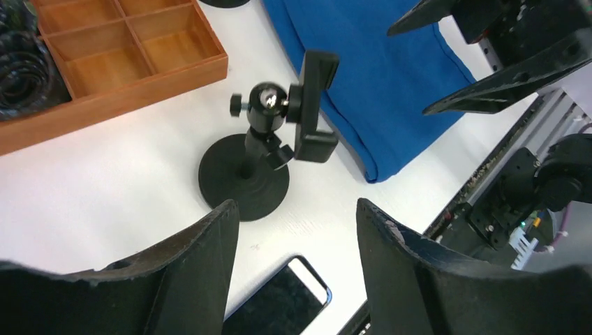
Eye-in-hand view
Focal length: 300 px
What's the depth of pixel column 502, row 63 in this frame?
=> 28.9cm
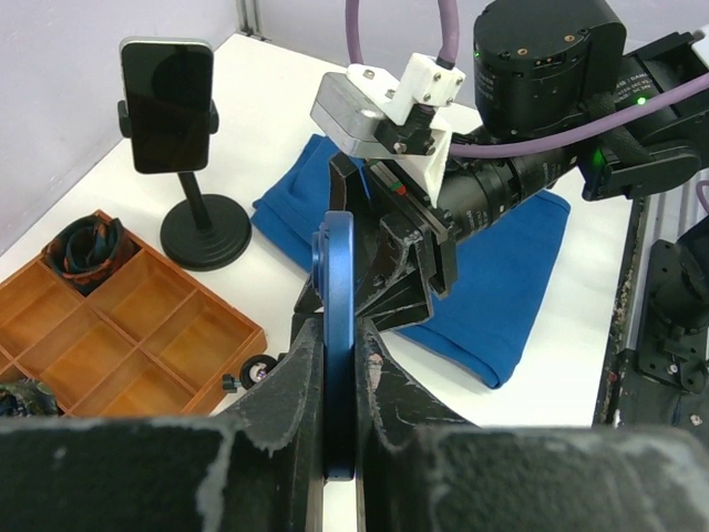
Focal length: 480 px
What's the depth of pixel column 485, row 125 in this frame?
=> 28.4cm
